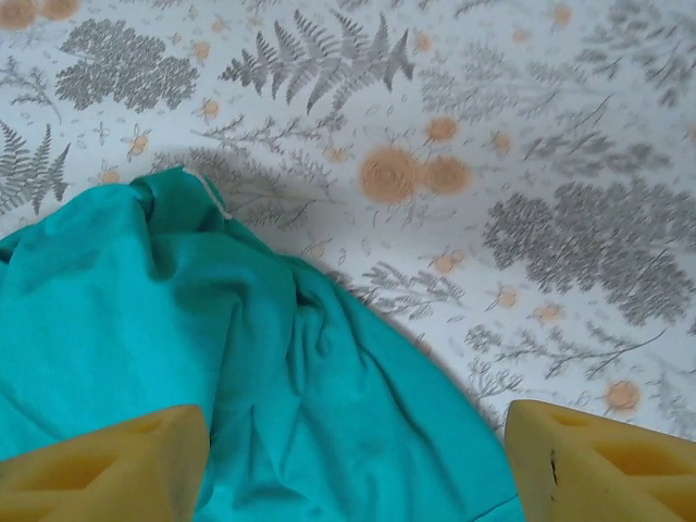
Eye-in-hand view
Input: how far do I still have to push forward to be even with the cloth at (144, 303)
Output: About 8.1 cm.
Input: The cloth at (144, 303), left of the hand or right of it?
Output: Left.
